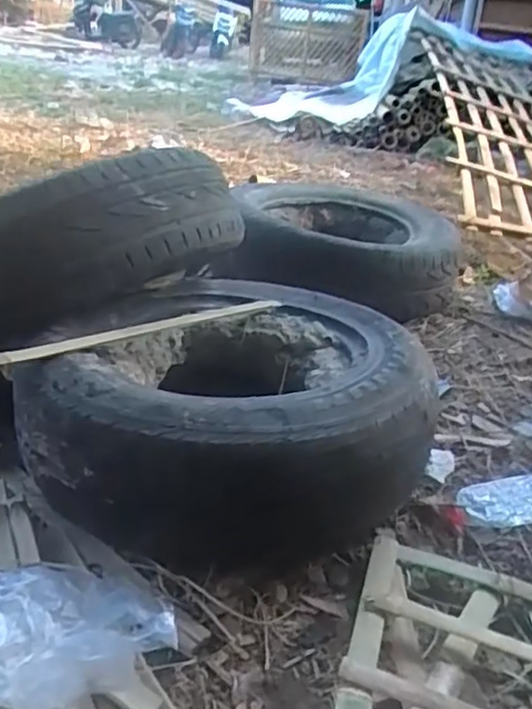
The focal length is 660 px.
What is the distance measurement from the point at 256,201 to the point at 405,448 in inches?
42.48

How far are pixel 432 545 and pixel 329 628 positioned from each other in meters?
0.205

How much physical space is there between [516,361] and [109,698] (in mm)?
1099

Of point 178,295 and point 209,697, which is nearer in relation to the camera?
point 209,697

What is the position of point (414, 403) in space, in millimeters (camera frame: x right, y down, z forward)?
(185, 61, 826)

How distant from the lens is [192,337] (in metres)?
1.112

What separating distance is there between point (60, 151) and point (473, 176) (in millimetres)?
1497

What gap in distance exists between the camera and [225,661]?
68.3 cm

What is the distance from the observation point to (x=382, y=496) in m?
0.785

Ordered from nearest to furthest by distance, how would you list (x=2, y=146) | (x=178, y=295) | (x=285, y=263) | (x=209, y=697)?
(x=209, y=697)
(x=178, y=295)
(x=285, y=263)
(x=2, y=146)

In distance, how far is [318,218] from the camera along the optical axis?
1906mm

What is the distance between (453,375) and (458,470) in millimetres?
332

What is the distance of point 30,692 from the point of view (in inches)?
21.40

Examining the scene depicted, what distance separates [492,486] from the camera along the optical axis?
3.171 ft

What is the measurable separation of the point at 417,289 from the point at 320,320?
527mm

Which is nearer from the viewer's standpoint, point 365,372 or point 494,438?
point 365,372

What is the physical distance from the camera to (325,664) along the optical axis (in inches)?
27.14

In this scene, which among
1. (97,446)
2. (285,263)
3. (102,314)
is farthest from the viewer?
(285,263)

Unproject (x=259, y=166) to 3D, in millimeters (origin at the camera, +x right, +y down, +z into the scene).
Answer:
(-28, -762, 2661)

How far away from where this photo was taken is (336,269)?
4.909 feet

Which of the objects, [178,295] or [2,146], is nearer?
[178,295]

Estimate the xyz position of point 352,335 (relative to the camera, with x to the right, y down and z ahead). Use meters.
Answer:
(0.136, -0.030, 1.037)

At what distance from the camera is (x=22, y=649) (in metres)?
0.592
